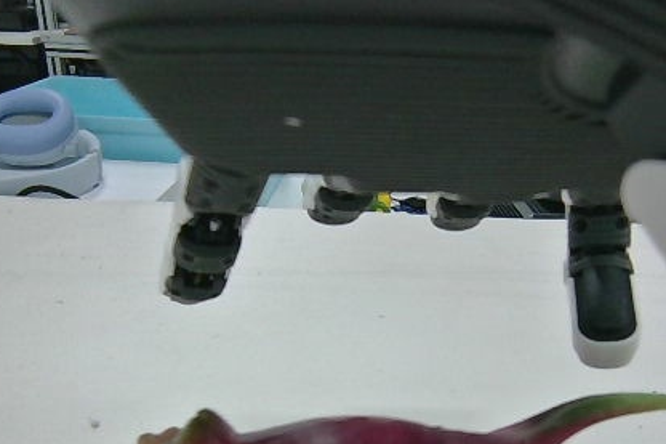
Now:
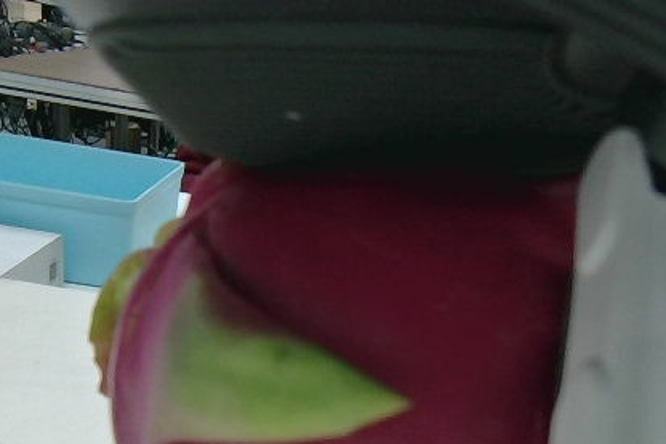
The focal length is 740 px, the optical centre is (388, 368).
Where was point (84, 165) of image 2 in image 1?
hidden
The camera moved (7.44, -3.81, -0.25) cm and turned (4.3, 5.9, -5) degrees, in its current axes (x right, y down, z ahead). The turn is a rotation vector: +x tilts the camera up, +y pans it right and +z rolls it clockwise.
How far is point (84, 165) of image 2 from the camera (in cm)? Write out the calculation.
Match in image 1: hidden, so can't triangulate
Estimated depth ~ 95.7 cm
